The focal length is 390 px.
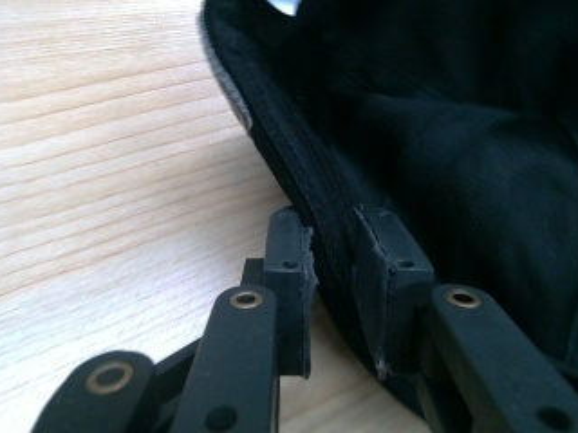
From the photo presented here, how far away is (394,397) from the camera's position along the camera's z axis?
114 millimetres

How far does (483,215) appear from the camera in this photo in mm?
122

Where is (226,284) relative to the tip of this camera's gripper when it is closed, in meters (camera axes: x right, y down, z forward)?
(-0.030, 0.014, 0.012)

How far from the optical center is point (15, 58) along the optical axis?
6.02 inches

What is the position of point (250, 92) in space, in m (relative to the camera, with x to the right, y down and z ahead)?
(-0.009, -0.028, 0.088)

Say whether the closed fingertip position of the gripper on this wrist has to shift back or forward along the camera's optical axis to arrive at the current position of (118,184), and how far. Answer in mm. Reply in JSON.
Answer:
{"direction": "forward", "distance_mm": 22}

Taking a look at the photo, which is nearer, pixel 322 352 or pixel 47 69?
pixel 322 352

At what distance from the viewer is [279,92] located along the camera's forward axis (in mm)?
94

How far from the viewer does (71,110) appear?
146 millimetres

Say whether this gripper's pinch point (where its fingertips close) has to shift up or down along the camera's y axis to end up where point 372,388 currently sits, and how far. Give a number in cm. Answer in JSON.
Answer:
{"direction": "down", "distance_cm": 4.4}

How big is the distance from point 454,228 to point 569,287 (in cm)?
4.0

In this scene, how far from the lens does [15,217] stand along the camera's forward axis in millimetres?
122

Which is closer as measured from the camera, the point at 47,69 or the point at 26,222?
the point at 26,222

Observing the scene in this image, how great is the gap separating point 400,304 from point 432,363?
0.012 m

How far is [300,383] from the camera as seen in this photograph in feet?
0.374

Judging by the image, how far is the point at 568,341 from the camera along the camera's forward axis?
103 millimetres

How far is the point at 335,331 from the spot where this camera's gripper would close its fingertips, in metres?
0.029

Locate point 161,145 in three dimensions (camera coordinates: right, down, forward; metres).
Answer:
(-0.048, -0.027, 0.147)

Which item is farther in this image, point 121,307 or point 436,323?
point 121,307

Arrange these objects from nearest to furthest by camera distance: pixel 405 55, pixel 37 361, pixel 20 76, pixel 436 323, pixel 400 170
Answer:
pixel 436 323 < pixel 37 361 < pixel 400 170 < pixel 20 76 < pixel 405 55

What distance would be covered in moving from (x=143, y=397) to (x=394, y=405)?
0.273ft

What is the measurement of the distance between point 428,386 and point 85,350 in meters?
0.090

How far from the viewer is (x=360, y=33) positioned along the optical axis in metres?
0.173

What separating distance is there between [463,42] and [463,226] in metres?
0.097

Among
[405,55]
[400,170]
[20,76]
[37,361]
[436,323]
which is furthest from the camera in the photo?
[405,55]

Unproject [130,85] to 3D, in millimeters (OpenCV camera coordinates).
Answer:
(-64, -53, 158)

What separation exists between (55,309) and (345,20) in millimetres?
155
